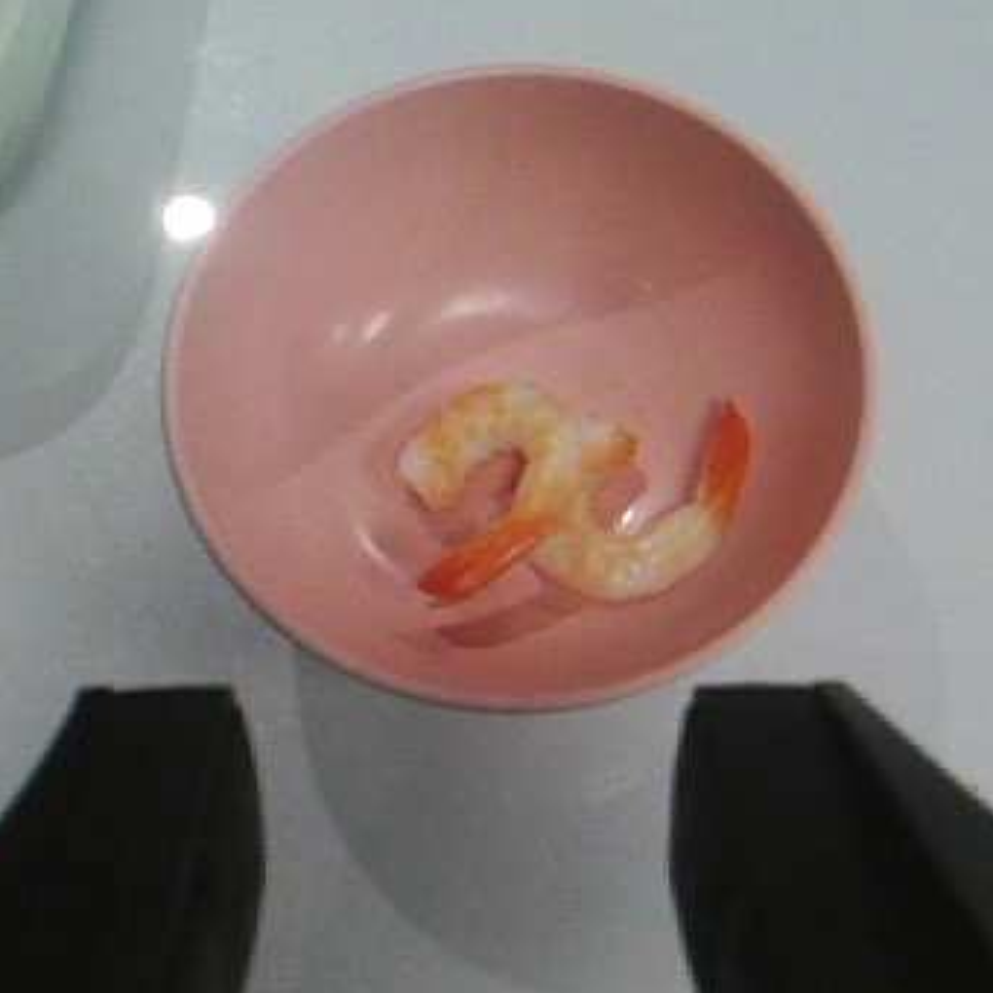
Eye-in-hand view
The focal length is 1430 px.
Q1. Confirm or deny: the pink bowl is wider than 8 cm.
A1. Yes.

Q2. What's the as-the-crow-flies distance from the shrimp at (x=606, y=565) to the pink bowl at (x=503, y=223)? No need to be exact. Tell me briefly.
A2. As the crow flies, the shrimp at (x=606, y=565) to the pink bowl at (x=503, y=223) is 8 cm.

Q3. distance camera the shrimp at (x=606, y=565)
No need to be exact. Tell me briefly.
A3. The distance from the camera to the shrimp at (x=606, y=565) is 30 cm.

